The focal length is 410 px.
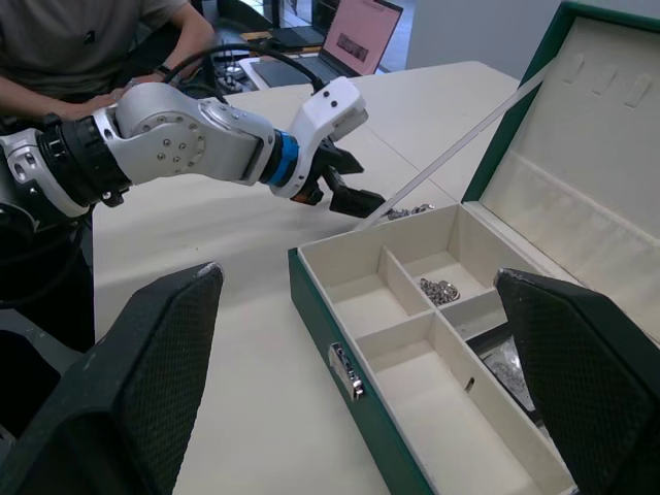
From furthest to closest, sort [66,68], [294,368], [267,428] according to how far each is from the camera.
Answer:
[66,68], [294,368], [267,428]

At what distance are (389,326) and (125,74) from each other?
103.4 centimetres

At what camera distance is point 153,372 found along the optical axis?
6.3cm

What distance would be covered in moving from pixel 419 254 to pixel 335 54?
1016 millimetres

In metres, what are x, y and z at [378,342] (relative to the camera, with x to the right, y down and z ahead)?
(0.035, 0.071, 0.296)

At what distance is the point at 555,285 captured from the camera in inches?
3.30

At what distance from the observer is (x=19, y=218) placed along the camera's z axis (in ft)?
0.854

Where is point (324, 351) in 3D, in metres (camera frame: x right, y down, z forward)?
(-0.005, 0.078, 0.299)

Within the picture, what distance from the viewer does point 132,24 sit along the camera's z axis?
953mm

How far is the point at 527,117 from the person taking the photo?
1.071ft

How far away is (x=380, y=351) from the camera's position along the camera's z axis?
30.3cm

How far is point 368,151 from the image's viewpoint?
553mm

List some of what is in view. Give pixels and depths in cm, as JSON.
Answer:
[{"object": "seated person", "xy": [93, 46], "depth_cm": 92.9}]

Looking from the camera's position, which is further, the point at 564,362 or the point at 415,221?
the point at 415,221

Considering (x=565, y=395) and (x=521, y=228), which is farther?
(x=521, y=228)

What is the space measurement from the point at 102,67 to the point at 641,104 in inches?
43.21

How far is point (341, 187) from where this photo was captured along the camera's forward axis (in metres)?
0.368

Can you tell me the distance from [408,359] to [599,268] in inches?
6.00
